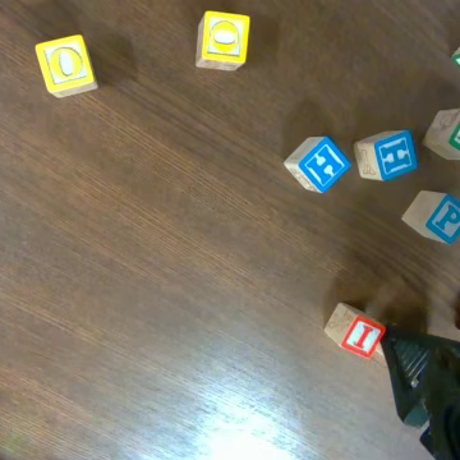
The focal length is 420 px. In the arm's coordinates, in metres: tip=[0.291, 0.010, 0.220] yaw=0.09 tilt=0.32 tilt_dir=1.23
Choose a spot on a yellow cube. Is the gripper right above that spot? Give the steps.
Yellow cube: pixel (64, 61)
Going straight down, the gripper lands at: (152, 224)
Error right in the picture ≈ -0.056 m
Error up in the picture ≈ 0.110 m
Picture right, in the arm's axes = (cos(yaw), sin(yaw)) = (cos(0.09), sin(0.09)) = (0.996, 0.090)
Picture up, in the arm's axes = (-sin(yaw), cos(yaw)) = (-0.090, 0.996)
Move = error right × picture right + error up × picture up = -0.056 × (0.996, 0.090) + 0.110 × (-0.090, 0.996) = (-0.066, 0.105) m
New position = tip + move = (0.291, 0.010) + (-0.066, 0.105) = (0.225, 0.115) m
Distance to move = √((-0.066)² + 0.105²) = 0.124 m
Lined up (within 0.02 m)? 0.124 ≥ 0.02, so no
